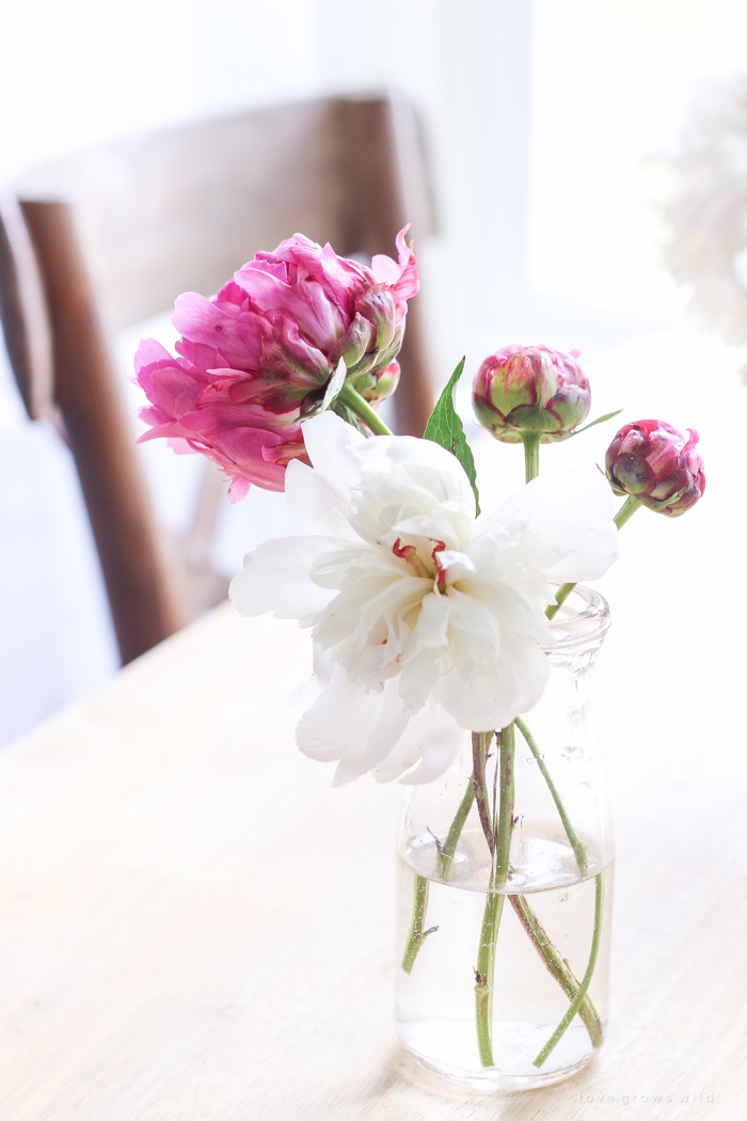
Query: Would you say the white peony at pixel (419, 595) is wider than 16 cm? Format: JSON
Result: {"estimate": false}
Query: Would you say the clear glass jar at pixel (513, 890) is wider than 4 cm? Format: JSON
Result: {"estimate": true}
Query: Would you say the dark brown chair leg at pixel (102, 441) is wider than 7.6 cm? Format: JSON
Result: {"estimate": false}
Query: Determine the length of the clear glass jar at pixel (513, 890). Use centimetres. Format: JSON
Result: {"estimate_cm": 16.1}
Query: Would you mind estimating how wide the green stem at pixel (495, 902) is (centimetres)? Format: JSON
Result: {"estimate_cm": 0.5}
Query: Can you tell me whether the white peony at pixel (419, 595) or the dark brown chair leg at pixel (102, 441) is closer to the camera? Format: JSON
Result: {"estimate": "white peony"}
